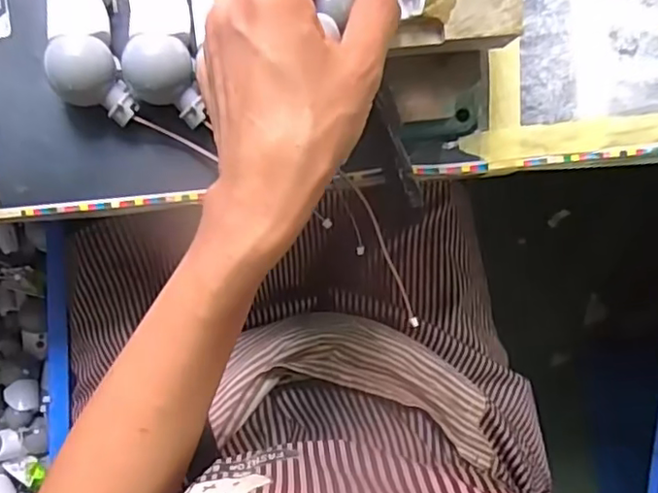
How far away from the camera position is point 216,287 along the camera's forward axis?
0.844 feet

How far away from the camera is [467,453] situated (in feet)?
1.395

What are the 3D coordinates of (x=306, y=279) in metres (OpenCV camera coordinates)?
(-0.024, 0.034, 0.590)

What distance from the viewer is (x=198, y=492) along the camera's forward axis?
0.907 ft

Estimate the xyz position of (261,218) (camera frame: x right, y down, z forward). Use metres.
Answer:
(-0.029, -0.010, 0.251)

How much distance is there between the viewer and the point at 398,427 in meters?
0.422

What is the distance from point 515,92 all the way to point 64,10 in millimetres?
253

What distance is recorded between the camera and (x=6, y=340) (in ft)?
1.920

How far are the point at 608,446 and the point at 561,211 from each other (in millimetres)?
457

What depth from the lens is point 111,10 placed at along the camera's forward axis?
1.148ft

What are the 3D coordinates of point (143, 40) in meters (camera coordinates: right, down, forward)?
(-0.098, -0.105, 0.325)

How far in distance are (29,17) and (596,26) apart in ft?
1.048

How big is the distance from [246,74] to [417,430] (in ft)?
0.917

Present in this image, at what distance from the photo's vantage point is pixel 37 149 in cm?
34.4

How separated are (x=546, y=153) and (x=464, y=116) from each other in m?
0.055

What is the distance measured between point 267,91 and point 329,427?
25.2 centimetres

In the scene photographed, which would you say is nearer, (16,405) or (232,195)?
(232,195)

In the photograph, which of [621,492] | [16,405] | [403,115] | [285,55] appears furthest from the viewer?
[621,492]

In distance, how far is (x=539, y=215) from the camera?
1.177m

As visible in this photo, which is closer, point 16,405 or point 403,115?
point 403,115

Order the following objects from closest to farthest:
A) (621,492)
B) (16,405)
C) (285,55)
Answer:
(285,55) → (16,405) → (621,492)

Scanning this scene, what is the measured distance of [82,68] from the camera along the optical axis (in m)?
0.325
